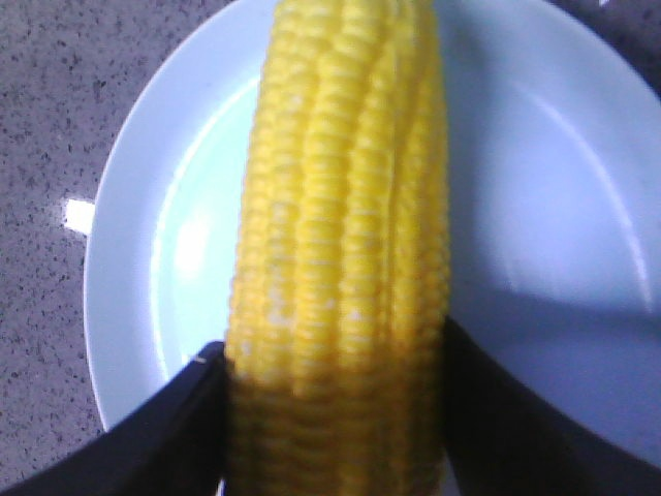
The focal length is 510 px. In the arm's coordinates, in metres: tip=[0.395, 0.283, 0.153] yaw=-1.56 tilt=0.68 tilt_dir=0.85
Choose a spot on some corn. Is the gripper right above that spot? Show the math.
Corn: at (341, 258)
Going straight down, the gripper lands at: (340, 375)
Gap right in the image ≈ 0.013 m
Gap up in the image ≈ 0.026 m
Image right, in the arm's axes = (cos(yaw), sin(yaw)) = (cos(-1.56), sin(-1.56)) = (0.011, -1.000)
Image up, in the arm's axes = (-sin(yaw), cos(yaw)) = (1.000, 0.011)
Move = gap right · image right + gap up · image up = 0.013 · (0.011, -1.000) + 0.026 · (1.000, 0.011) = (0.026, -0.013) m
Target = tip + move = (0.395, 0.283) + (0.026, -0.013) = (0.421, 0.270) m
Distance to move = √(0.026² + (-0.013)²) = 0.029 m
Lined up (within 0.02 m)? 0.029 ≥ 0.02, so no
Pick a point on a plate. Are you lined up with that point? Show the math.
Plate: at (537, 164)
Going straight down, the gripper lands at: (340, 375)
Gap right in the image ≈ 0.040 m
Gap up in the image ≈ 0.049 m
Image right, in the arm's axes = (cos(yaw), sin(yaw)) = (cos(-1.56), sin(-1.56)) = (0.011, -1.000)
Image up, in the arm's axes = (-sin(yaw), cos(yaw)) = (1.000, 0.011)
Move = gap right · image right + gap up · image up = 0.040 · (0.011, -1.000) + 0.049 · (1.000, 0.011) = (0.049, -0.039) m
Target = tip + move = (0.395, 0.283) + (0.049, -0.039) = (0.444, 0.244) m
Distance to move = √(0.049² + (-0.039)²) = 0.063 m
Lined up (within 0.02 m)? 0.063 ≥ 0.02, so no
